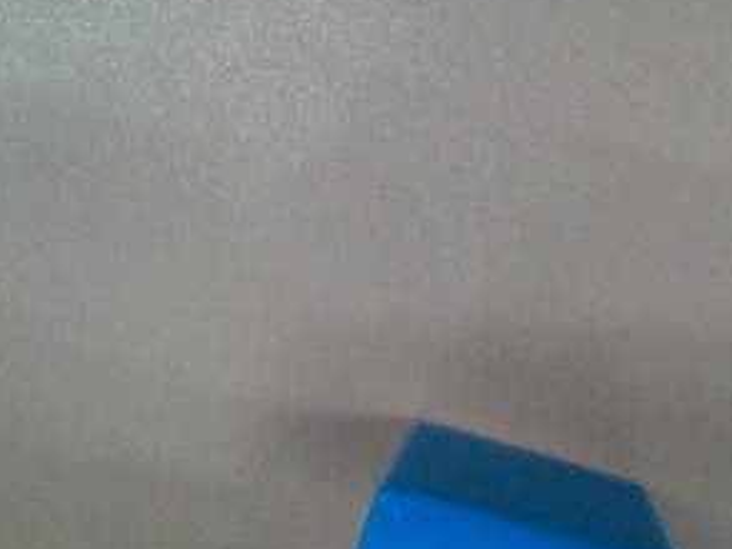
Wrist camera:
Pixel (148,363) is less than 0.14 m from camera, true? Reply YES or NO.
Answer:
NO.
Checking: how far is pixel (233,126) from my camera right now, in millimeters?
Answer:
Approximately 195 mm.
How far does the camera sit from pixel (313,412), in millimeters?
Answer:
Approximately 195 mm.
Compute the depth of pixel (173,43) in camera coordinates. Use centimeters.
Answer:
Approximately 19.6 cm.
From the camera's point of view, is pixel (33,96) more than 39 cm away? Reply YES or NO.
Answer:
NO.
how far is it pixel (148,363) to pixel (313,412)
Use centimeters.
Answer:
Approximately 3.5 cm.
